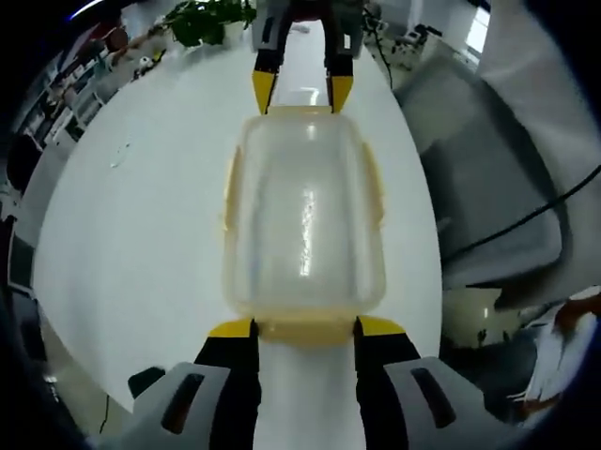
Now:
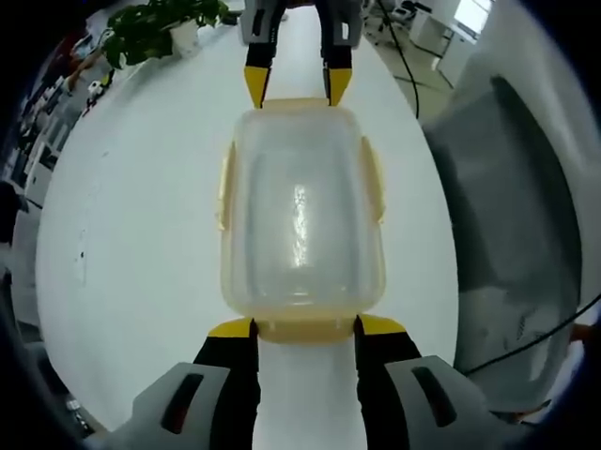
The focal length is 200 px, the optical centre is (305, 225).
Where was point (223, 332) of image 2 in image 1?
on the gripper
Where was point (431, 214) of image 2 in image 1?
[393, 124]
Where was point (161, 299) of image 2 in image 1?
[199, 150]
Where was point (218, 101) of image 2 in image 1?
hidden
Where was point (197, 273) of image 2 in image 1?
[233, 133]
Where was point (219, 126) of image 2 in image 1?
hidden
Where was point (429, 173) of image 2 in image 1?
[393, 109]
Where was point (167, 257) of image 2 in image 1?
[213, 129]
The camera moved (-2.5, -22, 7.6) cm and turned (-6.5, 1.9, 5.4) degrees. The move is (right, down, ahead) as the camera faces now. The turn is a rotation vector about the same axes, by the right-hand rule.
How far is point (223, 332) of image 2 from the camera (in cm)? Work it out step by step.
Match in image 1: it moves with the camera, so can't triangulate
Depth by eye ≈ 8.3 cm
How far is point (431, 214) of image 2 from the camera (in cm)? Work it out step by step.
Match in image 1: (393, 124)
Lens distortion: too large to triangulate
Depth by eye ≈ 21.4 cm
